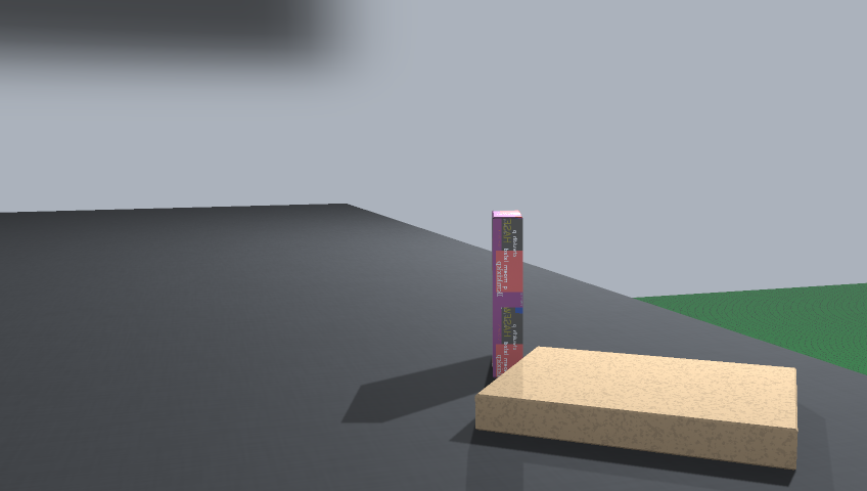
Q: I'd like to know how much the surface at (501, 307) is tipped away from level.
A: 90°
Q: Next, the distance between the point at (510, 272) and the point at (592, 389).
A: 3.7 inches
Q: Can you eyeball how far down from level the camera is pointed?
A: 6°
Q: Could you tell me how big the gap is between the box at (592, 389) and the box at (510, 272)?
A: 0.2 inches
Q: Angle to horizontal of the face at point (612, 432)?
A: 90°
